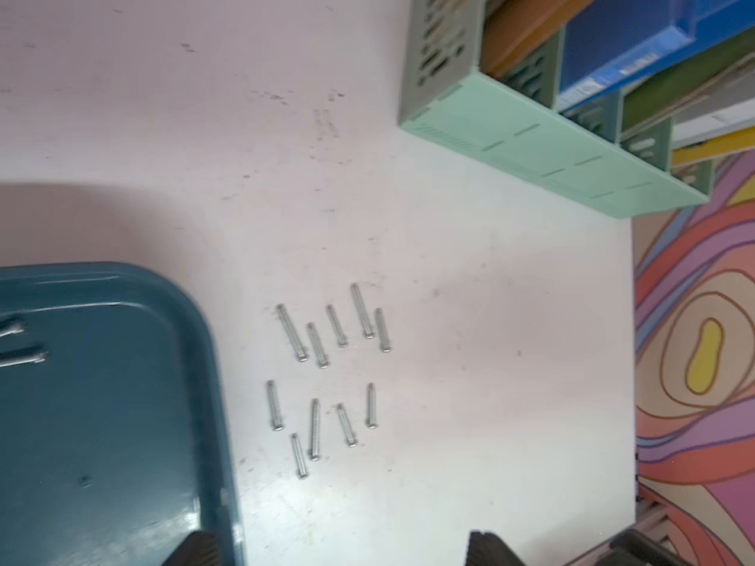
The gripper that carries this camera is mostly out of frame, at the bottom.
Measure the gap from the fingertips to the long thin silver screw at column 280, row 308.

about 22.0 centimetres

Tell me the sideways offset of the tray at column 3, row 493 relative to the end effector.

left 19.6 centimetres

how far forward along the approach axis is the tray at column 3, row 493 relative to the finger tips

about 10.5 centimetres

